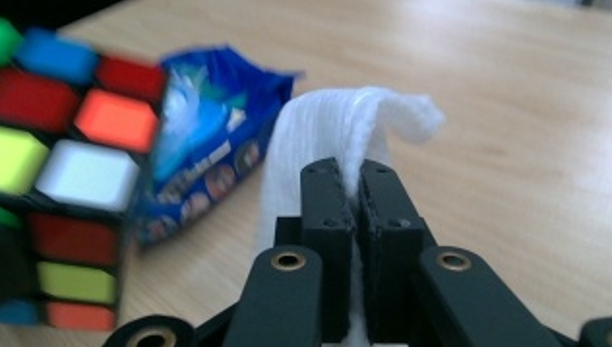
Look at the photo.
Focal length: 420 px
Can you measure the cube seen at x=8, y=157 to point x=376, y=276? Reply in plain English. Close to 7.6 cm.
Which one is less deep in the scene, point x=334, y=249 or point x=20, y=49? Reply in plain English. Point x=334, y=249, it seems.
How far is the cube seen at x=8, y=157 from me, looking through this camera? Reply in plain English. About 8.4 cm from the camera.
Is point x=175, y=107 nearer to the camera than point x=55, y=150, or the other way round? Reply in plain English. Pretty sure it's point x=55, y=150.
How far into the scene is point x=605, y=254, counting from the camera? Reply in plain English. It's about 21.0 cm away.
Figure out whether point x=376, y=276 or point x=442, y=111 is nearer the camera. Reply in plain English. Point x=376, y=276 is the nearer one.
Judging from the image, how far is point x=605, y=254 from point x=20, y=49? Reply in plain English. Around 25.7 cm, point to point.
